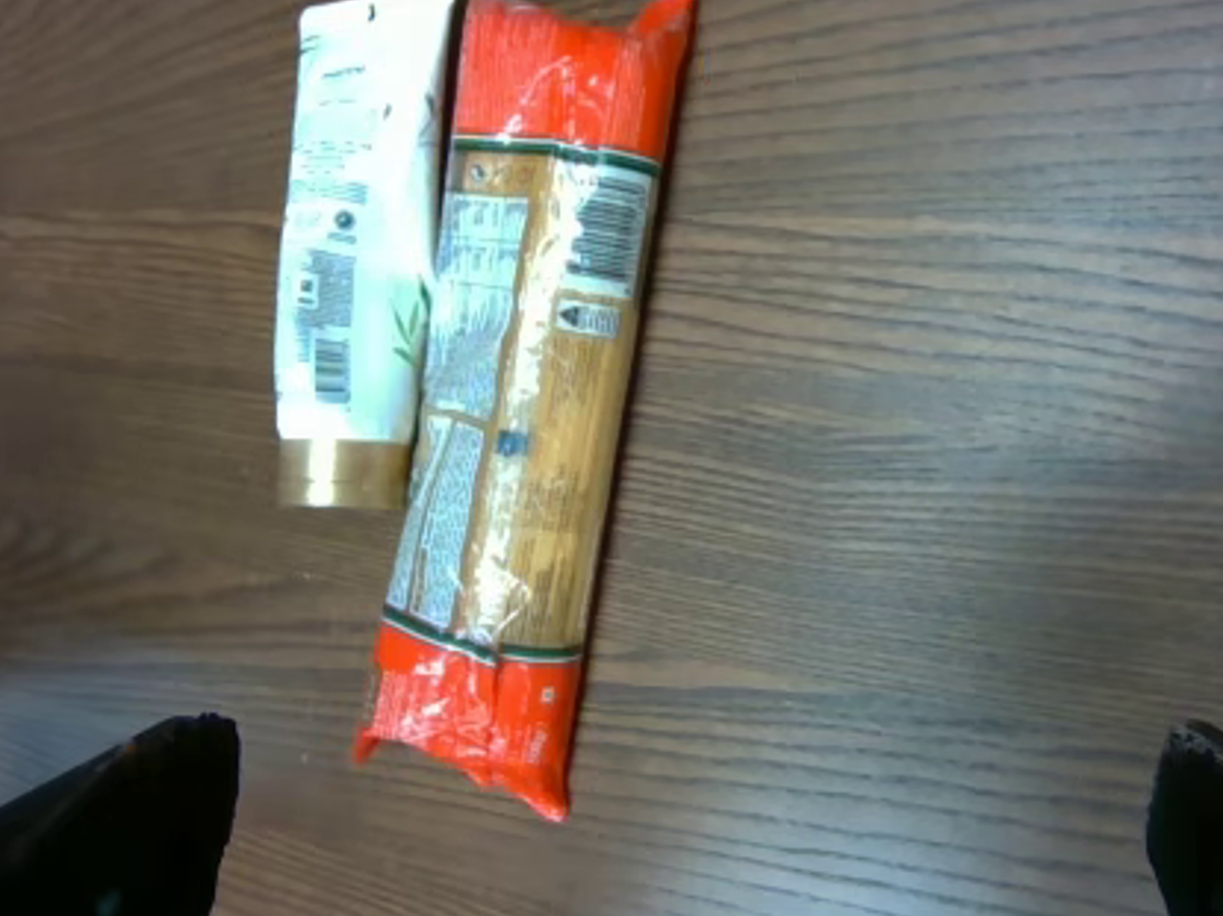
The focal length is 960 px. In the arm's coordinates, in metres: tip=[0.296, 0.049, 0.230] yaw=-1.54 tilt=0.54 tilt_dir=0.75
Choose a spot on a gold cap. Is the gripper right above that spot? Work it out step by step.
Gold cap: at (346, 475)
Spot straight below the gripper: (952, 508)
Gap right in the picture ≈ -0.216 m
Gap up in the picture ≈ 0.007 m
Picture right, in the arm's axes = (cos(yaw), sin(yaw)) = (cos(-1.54), sin(-1.54)) = (0.031, -1.000)
Picture up, in the arm's axes = (-sin(yaw), cos(yaw)) = (1.000, 0.031)
Move = gap right × picture right + gap up × picture up = -0.216 × (0.031, -1.000) + 0.007 × (1.000, 0.031) = (0.000, 0.216) m
Goal = tip + move = (0.296, 0.049) + (0.000, 0.216) = (0.296, 0.265) m
Length of the move = √(0.000² + 0.216²) = 0.216 m
Lined up (within 0.02 m)? 0.216 ≥ 0.02, so no
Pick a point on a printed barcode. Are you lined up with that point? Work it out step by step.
Printed barcode: at (605, 231)
Spot straight below the gripper: (952, 508)
Gap right in the picture ≈ -0.116 m
Gap up in the picture ≈ 0.095 m
Picture right, in the arm's axes = (cos(yaw), sin(yaw)) = (cos(-1.54), sin(-1.54)) = (0.031, -1.000)
Picture up, in the arm's axes = (-sin(yaw), cos(yaw)) = (1.000, 0.031)
Move = gap right × picture right + gap up × picture up = -0.116 × (0.031, -1.000) + 0.095 × (1.000, 0.031) = (0.091, 0.119) m
Goal = tip + move = (0.296, 0.049) + (0.091, 0.119) = (0.387, 0.168) m
Length of the move = √(0.091² + 0.119²) = 0.150 m
Lined up (within 0.02 m)? 0.150 ≥ 0.02, so no
